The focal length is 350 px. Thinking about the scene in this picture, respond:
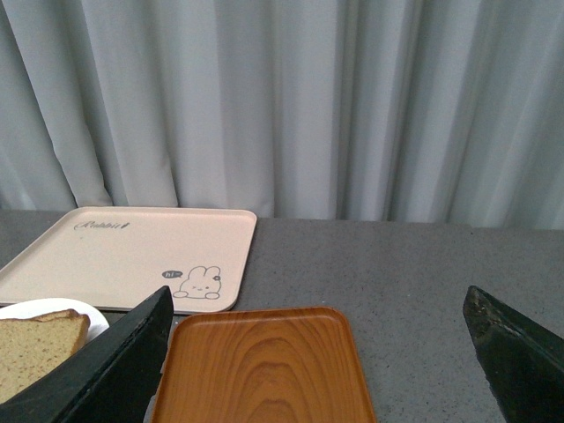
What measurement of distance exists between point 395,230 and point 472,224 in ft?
0.561

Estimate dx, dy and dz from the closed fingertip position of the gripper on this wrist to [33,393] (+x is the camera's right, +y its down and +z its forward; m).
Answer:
(-0.052, 0.009, -0.039)

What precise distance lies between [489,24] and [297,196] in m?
0.411

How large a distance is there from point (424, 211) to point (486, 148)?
0.153 meters

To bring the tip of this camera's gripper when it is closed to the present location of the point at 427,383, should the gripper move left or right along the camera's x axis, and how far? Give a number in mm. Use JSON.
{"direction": "right", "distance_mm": 151}

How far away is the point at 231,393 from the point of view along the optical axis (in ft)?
1.223

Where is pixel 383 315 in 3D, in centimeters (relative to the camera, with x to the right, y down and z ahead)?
(13.5, 13.4, 46.7)

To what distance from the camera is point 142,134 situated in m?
0.601

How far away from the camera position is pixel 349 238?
0.631 m

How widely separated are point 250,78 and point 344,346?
41.9 centimetres

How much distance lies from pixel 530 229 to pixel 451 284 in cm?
26.1

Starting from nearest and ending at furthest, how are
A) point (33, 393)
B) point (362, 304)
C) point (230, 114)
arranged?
point (33, 393), point (362, 304), point (230, 114)

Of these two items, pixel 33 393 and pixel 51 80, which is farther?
pixel 51 80

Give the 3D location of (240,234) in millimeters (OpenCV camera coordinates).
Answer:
(-76, 35, 638)

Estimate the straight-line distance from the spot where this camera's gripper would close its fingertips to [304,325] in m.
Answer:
0.370

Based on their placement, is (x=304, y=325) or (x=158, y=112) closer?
(x=304, y=325)

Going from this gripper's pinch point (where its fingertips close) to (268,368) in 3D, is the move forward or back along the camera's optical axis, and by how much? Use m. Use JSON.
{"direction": "forward", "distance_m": 0.296}

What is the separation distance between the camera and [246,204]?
682mm

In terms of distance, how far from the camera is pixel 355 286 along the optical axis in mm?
515

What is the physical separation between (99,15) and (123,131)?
0.568 ft

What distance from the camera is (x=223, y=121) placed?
1.910 feet

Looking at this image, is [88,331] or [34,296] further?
[34,296]

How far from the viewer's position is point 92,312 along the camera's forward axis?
427 millimetres

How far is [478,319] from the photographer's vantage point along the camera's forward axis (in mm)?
93

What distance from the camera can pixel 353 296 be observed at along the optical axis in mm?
499

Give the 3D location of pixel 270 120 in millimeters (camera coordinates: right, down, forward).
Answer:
(-19, -164, 602)

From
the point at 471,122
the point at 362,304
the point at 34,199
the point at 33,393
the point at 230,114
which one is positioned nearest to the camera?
the point at 33,393
